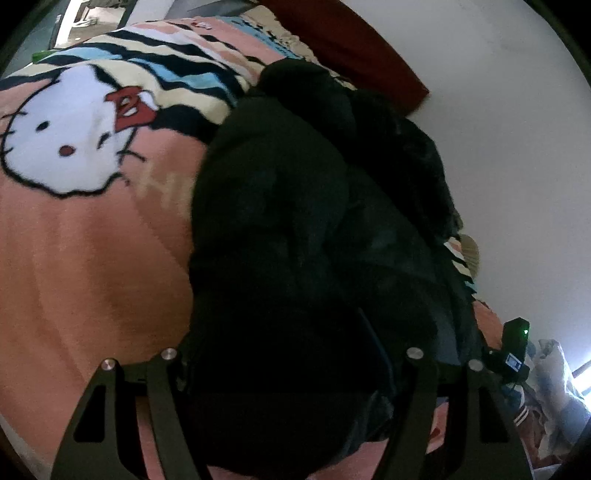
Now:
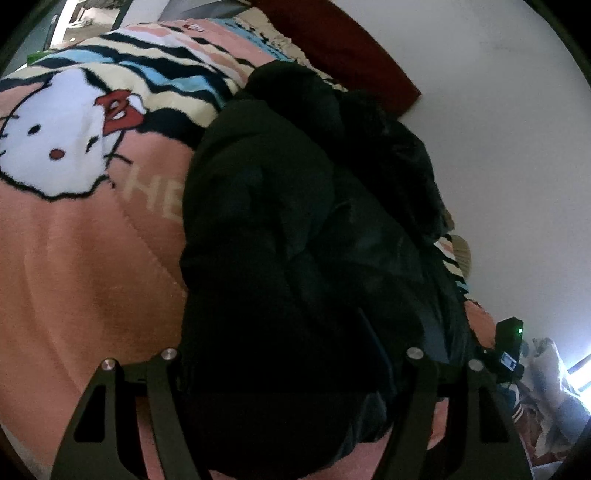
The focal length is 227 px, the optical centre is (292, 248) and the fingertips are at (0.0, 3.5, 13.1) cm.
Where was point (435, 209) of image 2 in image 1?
[446, 208]
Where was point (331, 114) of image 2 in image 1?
[343, 113]
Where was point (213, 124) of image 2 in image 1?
[226, 121]
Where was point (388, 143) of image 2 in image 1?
[400, 141]
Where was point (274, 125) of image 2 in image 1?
[289, 123]
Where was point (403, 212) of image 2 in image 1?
[415, 212]
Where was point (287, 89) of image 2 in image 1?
[298, 87]
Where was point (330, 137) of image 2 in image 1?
[342, 135]
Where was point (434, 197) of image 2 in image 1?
[445, 196]
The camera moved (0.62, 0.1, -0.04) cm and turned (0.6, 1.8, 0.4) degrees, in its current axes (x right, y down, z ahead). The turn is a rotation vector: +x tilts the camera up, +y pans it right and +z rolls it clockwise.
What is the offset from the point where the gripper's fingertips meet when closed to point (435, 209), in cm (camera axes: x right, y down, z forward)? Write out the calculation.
Match in image 1: (446, 208)
Lens distortion: too large to triangulate
Depth ≈ 26.5 cm
Right of the camera ≈ 19.7 cm
Down from the camera ≈ -5.4 cm
From the fingertips = (right, down, depth) - fingertips = (19.7, -5.4, 26.5) - (0.0, 3.5, 13.1) = (19.7, -8.9, 13.4) cm
Between the fingers? no
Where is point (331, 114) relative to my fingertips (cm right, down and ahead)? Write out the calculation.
Match in image 1: (343, 113)
Lens distortion: too large to triangulate
Depth ≈ 25.2 cm
Right of the camera ≈ 4.9 cm
Down from the camera ≈ -17.2 cm
From the fingertips = (right, down, depth) - fingertips = (4.9, -17.2, 25.2) - (0.0, 3.5, 13.1) = (4.9, -20.7, 12.1) cm
Between the fingers? no
